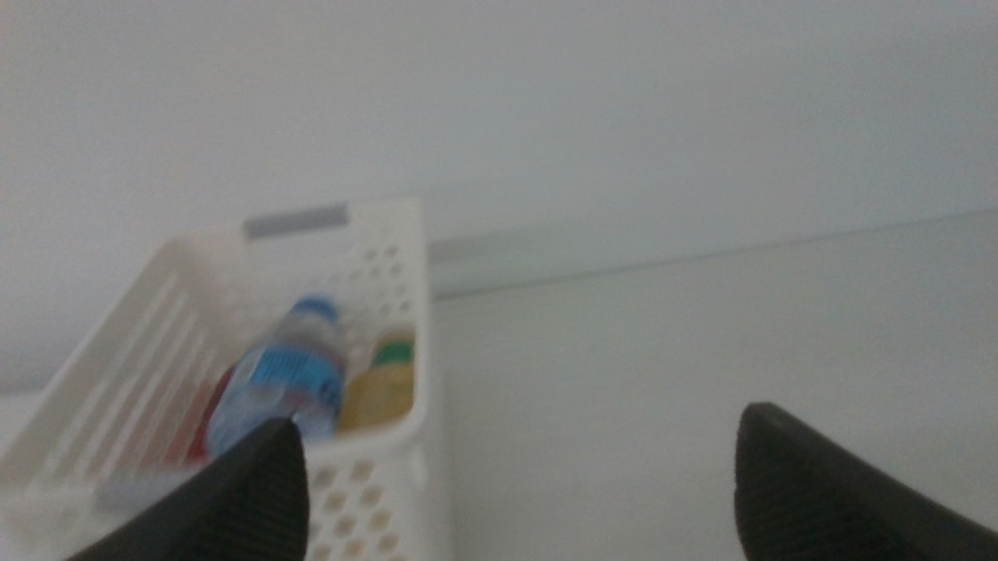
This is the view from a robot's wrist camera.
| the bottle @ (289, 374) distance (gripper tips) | 30.7 centimetres |
